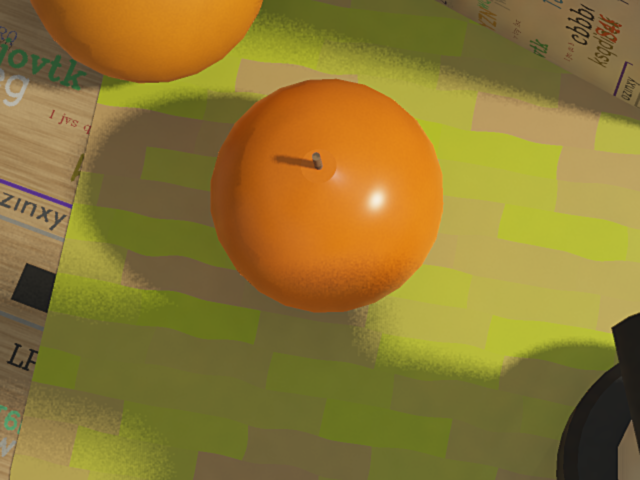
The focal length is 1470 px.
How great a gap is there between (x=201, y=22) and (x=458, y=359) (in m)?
0.139

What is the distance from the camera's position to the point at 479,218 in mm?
500

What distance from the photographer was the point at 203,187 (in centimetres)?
51.0

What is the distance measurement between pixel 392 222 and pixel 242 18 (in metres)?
0.089

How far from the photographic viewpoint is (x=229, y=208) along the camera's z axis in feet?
1.473

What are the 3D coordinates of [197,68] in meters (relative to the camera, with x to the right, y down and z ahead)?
(-0.040, -0.057, 0.485)

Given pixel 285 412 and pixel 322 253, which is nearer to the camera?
pixel 322 253

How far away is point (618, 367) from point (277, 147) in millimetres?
125

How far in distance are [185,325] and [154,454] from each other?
0.146 ft

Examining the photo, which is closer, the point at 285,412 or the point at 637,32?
the point at 637,32

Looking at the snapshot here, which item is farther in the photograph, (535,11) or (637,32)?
(535,11)

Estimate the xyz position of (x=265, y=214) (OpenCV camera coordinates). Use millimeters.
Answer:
(-16, -8, 440)

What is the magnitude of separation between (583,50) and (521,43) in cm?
3.1

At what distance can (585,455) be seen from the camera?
1.459ft

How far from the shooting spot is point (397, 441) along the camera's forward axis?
48.5cm

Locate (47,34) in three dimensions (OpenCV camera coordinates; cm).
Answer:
(-9.8, -7.4, 52.8)

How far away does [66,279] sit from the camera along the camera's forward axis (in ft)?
1.660

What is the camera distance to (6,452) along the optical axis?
49.4 cm

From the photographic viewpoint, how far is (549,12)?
471mm

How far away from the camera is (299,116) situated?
0.444m

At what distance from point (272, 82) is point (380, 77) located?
0.125 ft
